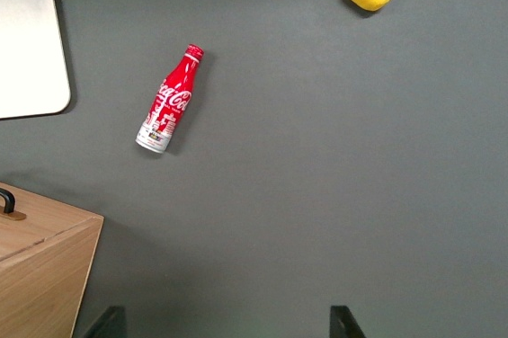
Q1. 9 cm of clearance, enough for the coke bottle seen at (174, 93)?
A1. Yes.

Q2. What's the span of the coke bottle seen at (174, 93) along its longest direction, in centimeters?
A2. About 18.5 cm.

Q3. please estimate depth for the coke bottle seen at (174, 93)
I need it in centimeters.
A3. Roughly 56.7 cm from the viewpoint.

